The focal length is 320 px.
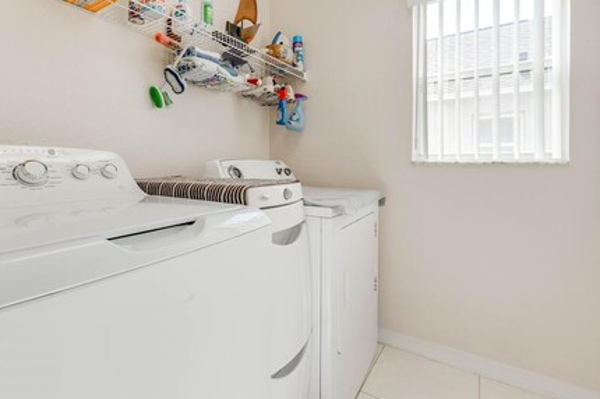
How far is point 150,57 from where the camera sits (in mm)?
1306

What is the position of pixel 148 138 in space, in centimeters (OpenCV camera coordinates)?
(-69, -28, 135)

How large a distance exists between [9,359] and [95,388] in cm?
13

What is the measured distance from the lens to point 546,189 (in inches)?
62.6

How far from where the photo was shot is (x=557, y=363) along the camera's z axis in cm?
168

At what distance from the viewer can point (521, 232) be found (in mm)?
1661

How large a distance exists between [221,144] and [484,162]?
1.35 m

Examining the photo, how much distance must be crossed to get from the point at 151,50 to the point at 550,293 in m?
2.10

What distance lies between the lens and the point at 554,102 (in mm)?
1554

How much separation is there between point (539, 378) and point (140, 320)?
6.18 ft

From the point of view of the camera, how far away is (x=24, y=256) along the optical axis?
1.26 ft

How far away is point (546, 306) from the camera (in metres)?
1.67

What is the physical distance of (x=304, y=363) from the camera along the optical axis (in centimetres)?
118

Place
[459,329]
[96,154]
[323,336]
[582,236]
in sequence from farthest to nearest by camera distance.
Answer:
[459,329] > [582,236] > [323,336] > [96,154]

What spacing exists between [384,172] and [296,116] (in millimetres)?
633

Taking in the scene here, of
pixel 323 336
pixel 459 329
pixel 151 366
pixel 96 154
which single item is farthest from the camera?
pixel 459 329

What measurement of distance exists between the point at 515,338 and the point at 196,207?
1.68 meters

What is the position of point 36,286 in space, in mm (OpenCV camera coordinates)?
(-335, 108, 381)

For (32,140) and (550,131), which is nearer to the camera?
(32,140)

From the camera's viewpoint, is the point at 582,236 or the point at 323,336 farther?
the point at 582,236

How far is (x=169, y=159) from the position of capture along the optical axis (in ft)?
4.77

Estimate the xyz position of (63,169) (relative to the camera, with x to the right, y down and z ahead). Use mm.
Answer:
(-663, -86, 812)

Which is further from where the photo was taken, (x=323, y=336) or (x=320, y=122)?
(x=320, y=122)
